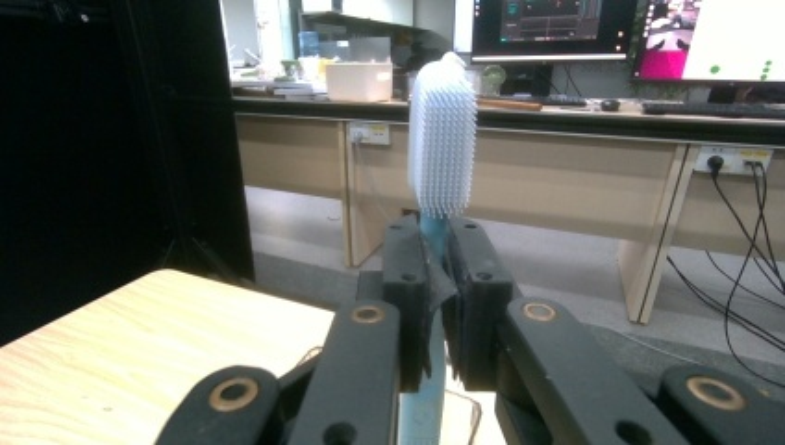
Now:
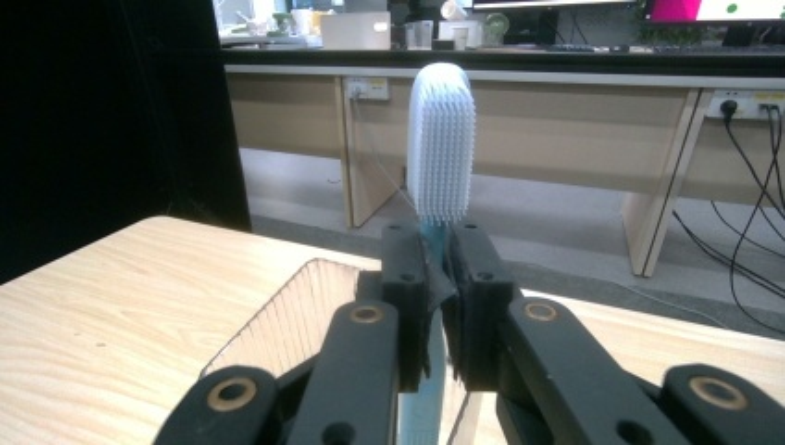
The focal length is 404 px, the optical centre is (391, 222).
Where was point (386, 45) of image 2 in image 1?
[387, 93]
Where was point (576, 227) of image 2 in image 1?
[573, 270]
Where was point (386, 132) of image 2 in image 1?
[386, 175]
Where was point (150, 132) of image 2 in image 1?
[158, 173]
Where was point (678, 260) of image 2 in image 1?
[674, 307]
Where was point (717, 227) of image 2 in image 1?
[712, 274]
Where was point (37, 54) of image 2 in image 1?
[57, 101]
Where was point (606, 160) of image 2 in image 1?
[600, 208]
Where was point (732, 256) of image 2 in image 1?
[726, 304]
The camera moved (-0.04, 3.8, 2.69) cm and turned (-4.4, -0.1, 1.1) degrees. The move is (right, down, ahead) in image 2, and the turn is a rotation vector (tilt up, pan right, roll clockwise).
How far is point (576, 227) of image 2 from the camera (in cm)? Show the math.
Same point in image 1: (573, 270)
Lens distortion: small
Corrected for the turn = (573, 270) rotated by (4.4, 0.1, -1.1) degrees = (573, 235)
Parallax in y = 235 − 227 = 8 px, too small to triangulate
Depth by eye ≈ 173.8 cm
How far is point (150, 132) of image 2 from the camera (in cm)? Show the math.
Same point in image 1: (158, 173)
Lens distortion: small
Corrected for the turn = (158, 173) rotated by (4.4, 0.1, -1.1) degrees = (155, 146)
Parallax in y = 146 − 132 = 14 px
Pixels from centre = 146 − 222 = -76 px
Depth = (focal length × move down − pixels from centre × move ahead) ÷ parallax = (404 × 3.8 − (-76) × 2.69) ÷ 14 = (1535.2 − (-204.44)) ÷ 14 = 1739.64 ÷ 14 = 124.3 cm
